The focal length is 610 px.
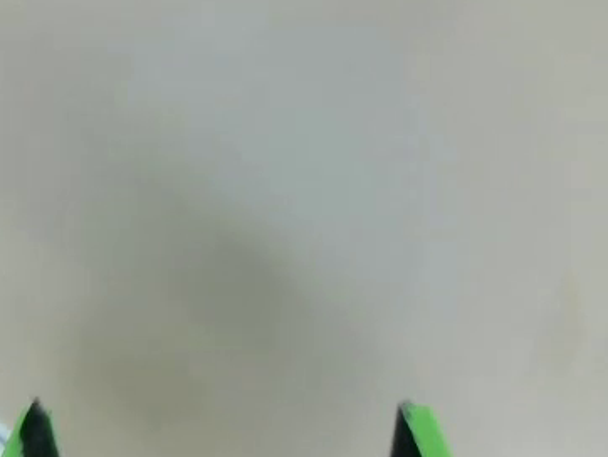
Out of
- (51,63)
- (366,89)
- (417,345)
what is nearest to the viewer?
(51,63)

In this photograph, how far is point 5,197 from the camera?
0.933 feet

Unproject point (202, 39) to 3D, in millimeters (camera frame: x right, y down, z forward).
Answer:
(-49, -95, 293)

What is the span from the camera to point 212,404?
1.058ft

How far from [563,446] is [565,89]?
232mm

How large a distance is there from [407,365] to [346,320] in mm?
47

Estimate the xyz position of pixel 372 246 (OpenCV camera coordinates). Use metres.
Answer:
(0.037, 0.009, 0.326)

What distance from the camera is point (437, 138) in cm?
32.5

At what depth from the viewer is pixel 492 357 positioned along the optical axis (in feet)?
1.156

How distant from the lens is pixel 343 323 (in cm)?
32.9

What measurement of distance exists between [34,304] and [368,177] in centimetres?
18.8

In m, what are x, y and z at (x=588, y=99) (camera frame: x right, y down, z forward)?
(0.175, -0.077, 0.341)

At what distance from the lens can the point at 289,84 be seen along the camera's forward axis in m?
0.305

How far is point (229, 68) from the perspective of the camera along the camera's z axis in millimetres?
297

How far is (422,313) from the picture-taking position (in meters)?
0.338

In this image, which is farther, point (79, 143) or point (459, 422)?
point (459, 422)

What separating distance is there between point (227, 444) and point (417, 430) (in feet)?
0.757

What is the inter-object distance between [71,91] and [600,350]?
1.170 ft

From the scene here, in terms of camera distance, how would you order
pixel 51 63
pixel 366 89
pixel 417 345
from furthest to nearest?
pixel 417 345 → pixel 366 89 → pixel 51 63

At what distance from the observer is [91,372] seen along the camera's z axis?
1.006 feet

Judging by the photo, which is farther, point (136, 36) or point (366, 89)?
point (366, 89)

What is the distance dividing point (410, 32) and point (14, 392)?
290 mm

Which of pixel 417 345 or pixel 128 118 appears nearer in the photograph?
pixel 128 118
